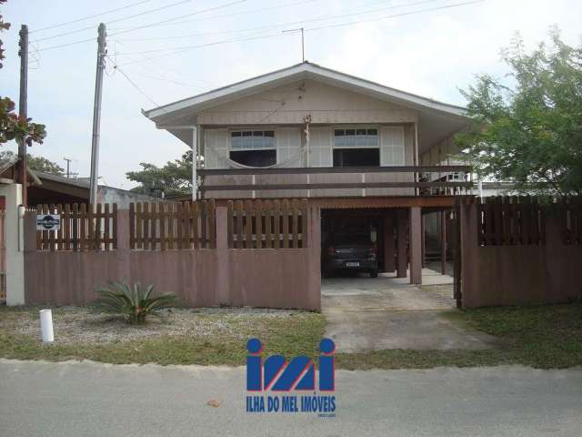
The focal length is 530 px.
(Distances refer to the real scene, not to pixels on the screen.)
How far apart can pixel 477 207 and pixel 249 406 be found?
6.51 m

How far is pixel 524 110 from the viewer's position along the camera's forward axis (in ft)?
27.7

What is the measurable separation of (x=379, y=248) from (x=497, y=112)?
8632mm

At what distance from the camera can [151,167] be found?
43344 millimetres

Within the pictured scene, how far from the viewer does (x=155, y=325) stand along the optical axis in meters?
8.21

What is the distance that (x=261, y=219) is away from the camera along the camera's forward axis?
9789 mm

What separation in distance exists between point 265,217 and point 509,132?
4365 millimetres

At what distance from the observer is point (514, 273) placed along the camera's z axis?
991 cm

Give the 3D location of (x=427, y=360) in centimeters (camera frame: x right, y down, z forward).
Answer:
(169, 174, 655)

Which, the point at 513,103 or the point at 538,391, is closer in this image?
the point at 538,391

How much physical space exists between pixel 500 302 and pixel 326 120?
7.32 metres

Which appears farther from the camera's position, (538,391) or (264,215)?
(264,215)

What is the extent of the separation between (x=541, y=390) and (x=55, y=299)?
8.35 m

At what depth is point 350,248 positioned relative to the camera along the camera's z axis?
573 inches

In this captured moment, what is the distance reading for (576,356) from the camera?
659 centimetres

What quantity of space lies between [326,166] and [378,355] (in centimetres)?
918

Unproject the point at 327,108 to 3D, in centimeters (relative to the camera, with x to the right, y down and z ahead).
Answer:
(104, -310, 1503)

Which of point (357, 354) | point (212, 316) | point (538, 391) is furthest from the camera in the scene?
point (212, 316)

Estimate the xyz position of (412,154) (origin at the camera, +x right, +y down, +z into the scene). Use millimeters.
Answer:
(3531, -1865, 15477)

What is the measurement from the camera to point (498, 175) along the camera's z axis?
9000 mm

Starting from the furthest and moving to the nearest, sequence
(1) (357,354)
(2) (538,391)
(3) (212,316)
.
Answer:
(3) (212,316) > (1) (357,354) > (2) (538,391)

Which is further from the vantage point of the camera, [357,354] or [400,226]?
[400,226]

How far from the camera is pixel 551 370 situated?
6137 millimetres
